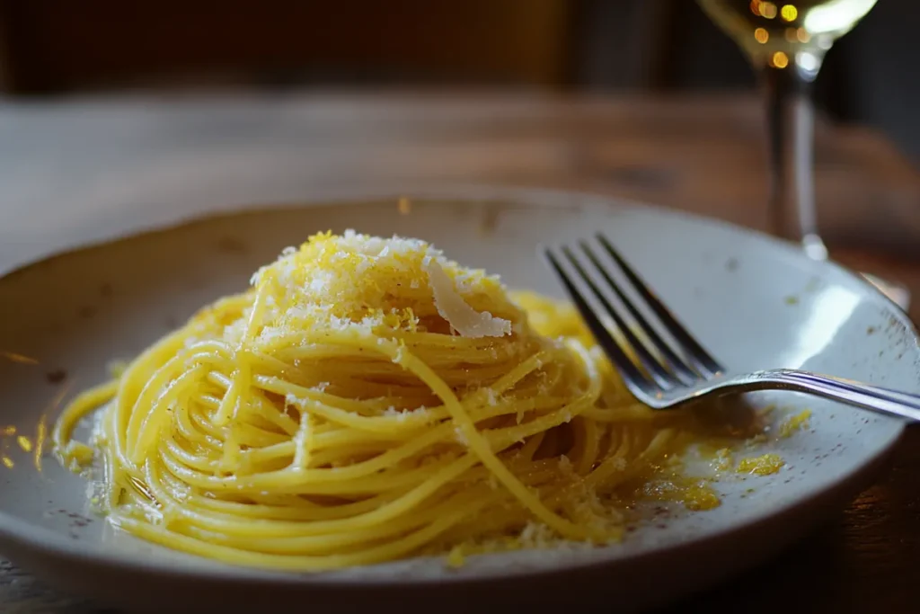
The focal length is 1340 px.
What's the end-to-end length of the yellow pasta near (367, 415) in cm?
about 13.5 centimetres

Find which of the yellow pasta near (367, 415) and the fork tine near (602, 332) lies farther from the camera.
the fork tine

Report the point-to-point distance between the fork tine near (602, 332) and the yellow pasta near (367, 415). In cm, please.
about 7.4 centimetres

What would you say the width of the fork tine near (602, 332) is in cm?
about 0.4 centimetres

